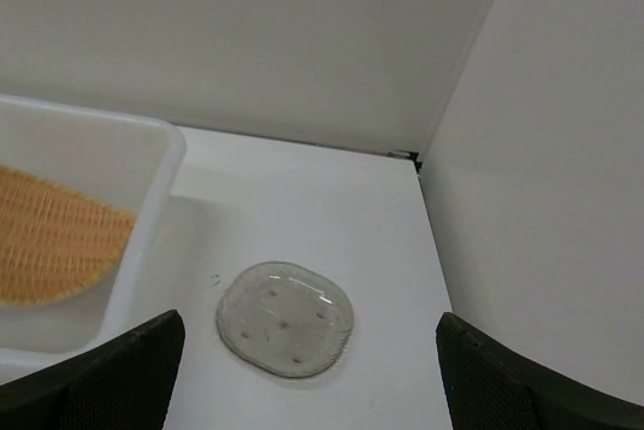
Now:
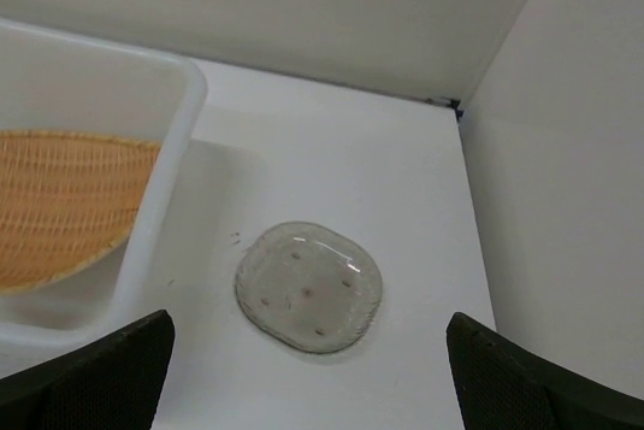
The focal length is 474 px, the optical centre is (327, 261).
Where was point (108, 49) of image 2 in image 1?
[99, 116]
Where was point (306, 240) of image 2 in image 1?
[281, 277]
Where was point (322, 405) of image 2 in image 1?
[301, 426]
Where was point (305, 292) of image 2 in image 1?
[282, 324]
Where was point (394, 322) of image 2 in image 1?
[366, 348]
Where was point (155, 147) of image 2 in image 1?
[141, 200]
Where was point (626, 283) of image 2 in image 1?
[566, 292]
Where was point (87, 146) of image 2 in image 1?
[78, 202]
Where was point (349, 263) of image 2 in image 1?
[322, 296]
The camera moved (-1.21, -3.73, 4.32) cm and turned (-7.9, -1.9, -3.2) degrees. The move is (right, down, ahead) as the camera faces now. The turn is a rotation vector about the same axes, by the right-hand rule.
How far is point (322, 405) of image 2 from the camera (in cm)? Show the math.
In image 1: (301, 426)
Lens distortion: small
With the camera's turn undone = (301, 426) rotated by (7.9, 1.9, 3.2) degrees = (310, 354)
Shift in y = 354 - 405 = -51 px
Pixels from centre = 354 - 261 = 93 px
Depth = (focal length × move down - pixels from centre × move ahead) / shift = (474 × (-3.73) - 93 × 4.32) / (-51) = (-1768.02 - 401.76) / (-51) = -2169.78 / (-51) = 42.5 cm
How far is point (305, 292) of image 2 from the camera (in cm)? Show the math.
In image 1: (282, 324)
Lens distortion: small
With the camera's turn undone = (282, 324) rotated by (7.9, 1.9, 3.2) degrees = (297, 256)
Shift in y = 256 - 292 = -36 px
Pixels from centre = 256 - 261 = -5 px
Depth = (focal length × move down - pixels from centre × move ahead) / shift = (474 × (-3.73) - (-5) × 4.32) / (-36) = (-1768.02 - (-21.6)) / (-36) = -1746.42 / (-36) = 48.5 cm
